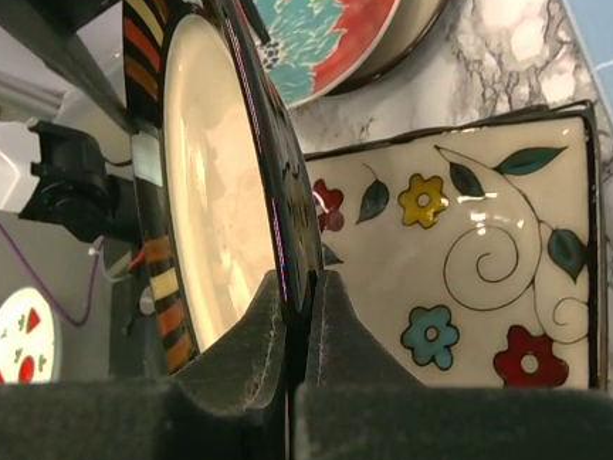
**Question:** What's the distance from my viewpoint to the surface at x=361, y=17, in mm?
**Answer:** That's 440 mm.

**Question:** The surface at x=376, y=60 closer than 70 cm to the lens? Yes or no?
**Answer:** yes

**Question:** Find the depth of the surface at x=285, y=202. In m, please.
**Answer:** It's roughly 0.11 m from the lens.

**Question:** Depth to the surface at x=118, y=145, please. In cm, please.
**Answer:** The surface at x=118, y=145 sits about 70 cm away.

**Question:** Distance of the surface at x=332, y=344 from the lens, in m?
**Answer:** Close to 0.09 m.

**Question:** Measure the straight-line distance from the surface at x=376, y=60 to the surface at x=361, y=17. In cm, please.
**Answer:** Roughly 4 cm.

